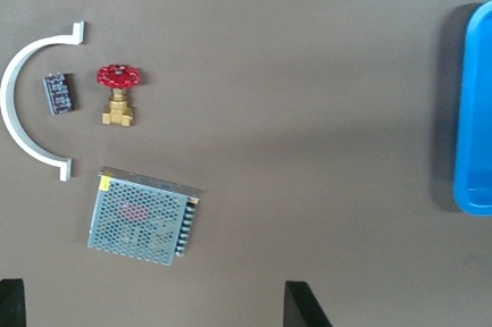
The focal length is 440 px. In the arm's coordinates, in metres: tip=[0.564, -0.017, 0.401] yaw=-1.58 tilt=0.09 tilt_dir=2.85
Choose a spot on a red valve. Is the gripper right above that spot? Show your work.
Red valve: pixel (116, 76)
Going straight down, the gripper lands at: (182, 131)
Error right in the image ≈ -0.076 m
Error up in the image ≈ 0.073 m
Image right, in the arm's axes = (cos(yaw), sin(yaw)) = (cos(-1.58), sin(-1.58)) = (-0.009, -1.000)
Image up, in the arm's axes = (-sin(yaw), cos(yaw)) = (1.000, -0.009)
Move = error right · image right + error up · image up = -0.076 · (-0.009, -1.000) + 0.073 · (1.000, -0.009) = (0.074, 0.075) m
Goal = tip + move = (0.564, -0.017) + (0.074, 0.075) = (0.638, 0.058) m
Distance to move = √(0.074² + 0.075²) = 0.105 m
Lined up (within 0.02 m)? 0.105 ≥ 0.02, so no
